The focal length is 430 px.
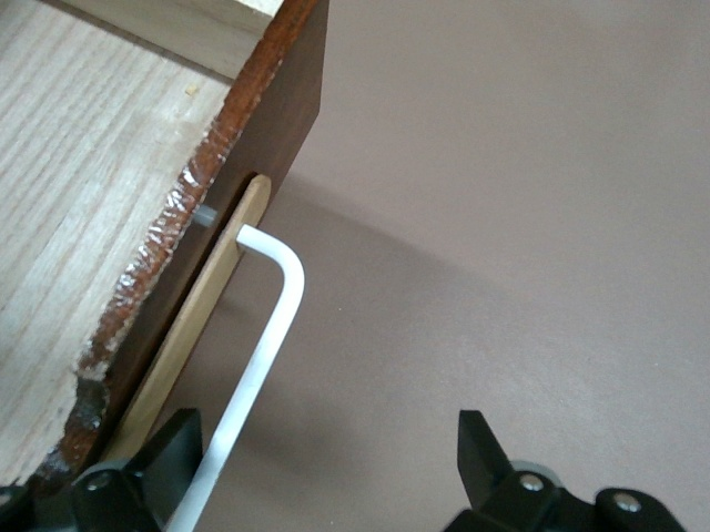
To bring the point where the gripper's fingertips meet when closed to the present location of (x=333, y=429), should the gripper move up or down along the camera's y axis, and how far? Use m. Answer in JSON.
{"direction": "down", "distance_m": 0.041}

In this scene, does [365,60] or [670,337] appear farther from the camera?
[365,60]

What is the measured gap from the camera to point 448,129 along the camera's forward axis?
0.336 meters

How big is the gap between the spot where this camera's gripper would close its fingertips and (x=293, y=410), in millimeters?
125

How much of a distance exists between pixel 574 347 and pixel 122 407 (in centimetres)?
28.1

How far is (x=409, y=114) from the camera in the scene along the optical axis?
1.105 feet

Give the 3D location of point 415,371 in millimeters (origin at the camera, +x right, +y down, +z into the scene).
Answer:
(39, 69, 292)

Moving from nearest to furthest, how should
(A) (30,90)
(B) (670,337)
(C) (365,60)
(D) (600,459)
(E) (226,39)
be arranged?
1. (E) (226,39)
2. (A) (30,90)
3. (D) (600,459)
4. (B) (670,337)
5. (C) (365,60)

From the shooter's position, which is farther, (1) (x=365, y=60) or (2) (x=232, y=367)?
(1) (x=365, y=60)

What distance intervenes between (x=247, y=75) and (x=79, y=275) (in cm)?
14.8

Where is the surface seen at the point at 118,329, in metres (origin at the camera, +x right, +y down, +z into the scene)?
(-0.062, 0.015, 0.109)

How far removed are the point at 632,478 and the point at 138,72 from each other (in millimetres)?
394

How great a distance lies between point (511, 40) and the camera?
35.8 cm

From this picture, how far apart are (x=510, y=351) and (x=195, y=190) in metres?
0.245

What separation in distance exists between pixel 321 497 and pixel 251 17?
0.881 feet

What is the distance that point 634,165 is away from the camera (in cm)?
33.5

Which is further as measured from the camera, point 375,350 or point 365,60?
point 365,60

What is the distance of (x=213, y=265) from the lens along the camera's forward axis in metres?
0.145

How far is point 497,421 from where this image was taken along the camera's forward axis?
0.938ft

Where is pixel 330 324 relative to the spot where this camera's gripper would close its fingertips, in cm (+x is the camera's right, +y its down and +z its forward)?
(-0.9, -2.6, 13.2)

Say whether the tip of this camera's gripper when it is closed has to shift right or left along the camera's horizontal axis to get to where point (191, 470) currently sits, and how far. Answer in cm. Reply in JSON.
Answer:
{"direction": "left", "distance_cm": 4.5}

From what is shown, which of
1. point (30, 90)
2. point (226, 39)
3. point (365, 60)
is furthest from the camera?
point (365, 60)

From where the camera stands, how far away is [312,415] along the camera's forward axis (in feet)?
0.924

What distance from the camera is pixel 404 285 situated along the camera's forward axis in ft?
1.001

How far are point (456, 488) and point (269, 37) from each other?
0.272 metres

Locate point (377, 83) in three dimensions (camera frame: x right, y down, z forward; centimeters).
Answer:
(1.5, -15.0, 34.2)

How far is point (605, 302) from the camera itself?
0.308m
